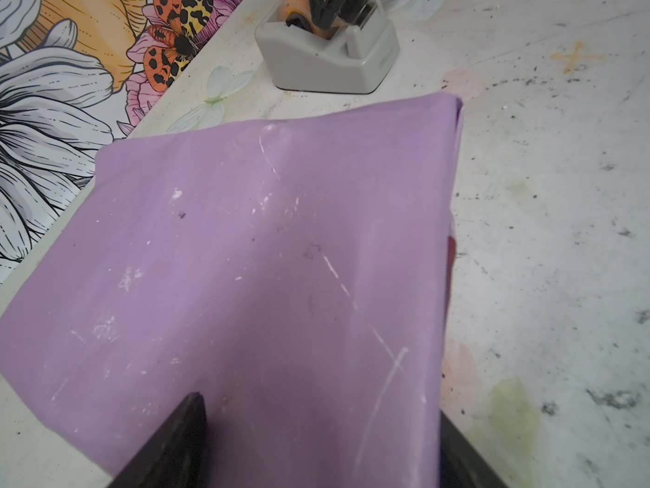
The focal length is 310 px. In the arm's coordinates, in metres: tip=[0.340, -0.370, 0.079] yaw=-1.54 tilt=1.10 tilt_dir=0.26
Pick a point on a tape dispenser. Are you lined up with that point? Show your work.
Tape dispenser: at (327, 49)
Going straight down, the gripper lands at: (305, 415)
Offset right in the image ≈ 0.008 m
Offset up in the image ≈ 0.239 m
Image right, in the arm's axes = (cos(yaw), sin(yaw)) = (cos(-1.54), sin(-1.54)) = (0.031, -1.000)
Image up, in the arm's axes = (-sin(yaw), cos(yaw)) = (1.000, 0.031)
Move = offset right * image right + offset up * image up = 0.008 * (0.031, -1.000) + 0.239 * (1.000, 0.031) = (0.239, -0.001) m
Goal = tip + move = (0.340, -0.370) + (0.239, -0.001) = (0.579, -0.371) m
Length of the move = sqrt(0.239^2 + (-0.001)^2) = 0.239 m
Lined up (within 0.02 m)? 0.239 >= 0.02, so no
